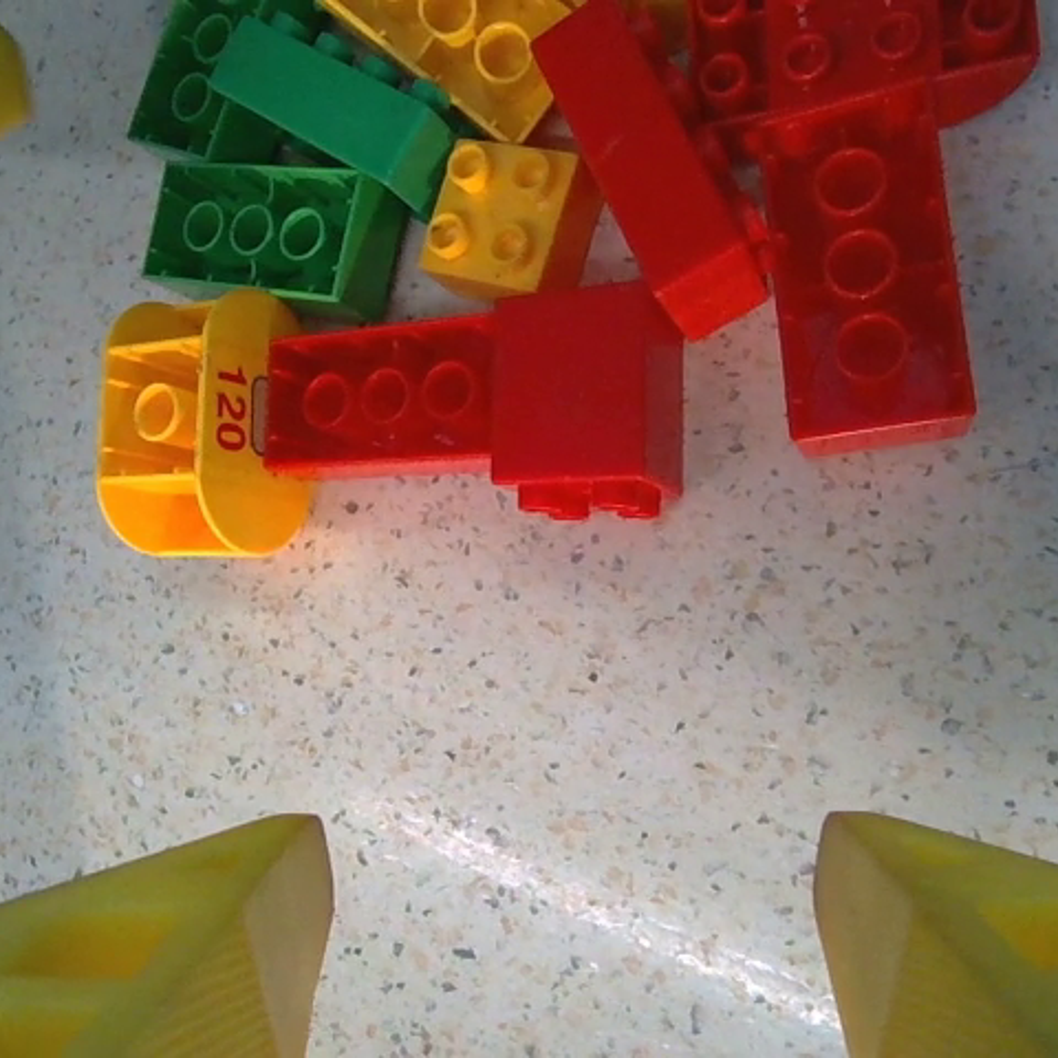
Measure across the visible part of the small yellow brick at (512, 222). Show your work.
True size ≈ 3.5 cm
Opposite edges: (438, 208), (589, 238)
Size in the image = √((589 - 438)² + (238 - 208)²) = 154 px
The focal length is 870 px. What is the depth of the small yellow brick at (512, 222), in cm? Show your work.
Depth = focal length × true size / size in the image = 870 × 3.5 / 154 = 19.8 cm
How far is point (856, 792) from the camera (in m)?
0.171
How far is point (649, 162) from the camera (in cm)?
16.4
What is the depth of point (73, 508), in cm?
25.8
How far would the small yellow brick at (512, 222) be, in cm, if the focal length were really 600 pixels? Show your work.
Depth = focal length × true size / size in the image = 600 × 3.5 / 154 = 13.6 cm
